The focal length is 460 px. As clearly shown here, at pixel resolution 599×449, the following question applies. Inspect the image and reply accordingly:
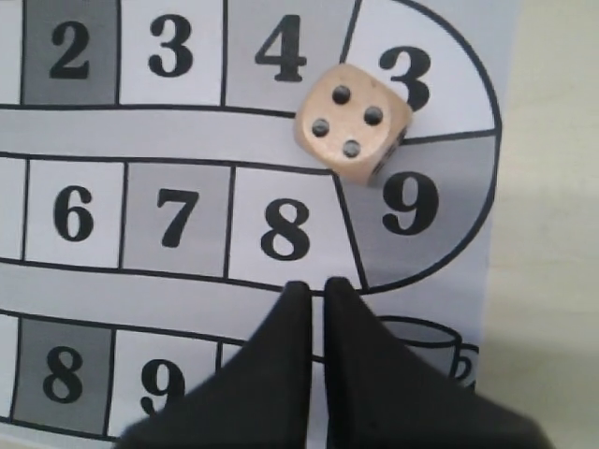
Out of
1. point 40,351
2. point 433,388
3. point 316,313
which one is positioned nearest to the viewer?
point 433,388

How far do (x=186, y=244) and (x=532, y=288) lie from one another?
126mm

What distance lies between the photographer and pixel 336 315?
95 millimetres

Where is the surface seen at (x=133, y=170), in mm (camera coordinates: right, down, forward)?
(-67, -14, 187)

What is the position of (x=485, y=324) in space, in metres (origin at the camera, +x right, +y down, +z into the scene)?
(0.064, 0.040, 0.159)

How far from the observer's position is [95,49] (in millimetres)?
189

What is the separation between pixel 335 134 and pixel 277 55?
51 mm

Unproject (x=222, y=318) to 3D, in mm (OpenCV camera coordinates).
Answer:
(-30, 44, 180)

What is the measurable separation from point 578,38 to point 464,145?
4.7 cm

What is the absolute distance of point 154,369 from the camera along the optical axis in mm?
188

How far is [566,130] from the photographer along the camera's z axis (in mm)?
151

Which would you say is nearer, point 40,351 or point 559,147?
point 559,147

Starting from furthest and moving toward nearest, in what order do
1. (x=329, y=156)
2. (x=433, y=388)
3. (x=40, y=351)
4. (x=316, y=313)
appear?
(x=40, y=351) > (x=316, y=313) > (x=329, y=156) > (x=433, y=388)

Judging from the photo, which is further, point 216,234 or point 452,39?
point 216,234

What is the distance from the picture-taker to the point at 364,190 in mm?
166

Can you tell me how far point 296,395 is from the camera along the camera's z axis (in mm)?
67

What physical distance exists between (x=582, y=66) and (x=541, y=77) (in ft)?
0.040

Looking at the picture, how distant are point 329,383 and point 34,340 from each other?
0.508ft

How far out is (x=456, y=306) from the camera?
0.526ft

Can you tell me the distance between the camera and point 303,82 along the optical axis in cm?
16.9

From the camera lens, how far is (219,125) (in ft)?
0.584

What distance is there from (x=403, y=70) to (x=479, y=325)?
0.300 feet

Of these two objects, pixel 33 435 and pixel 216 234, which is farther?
pixel 33 435
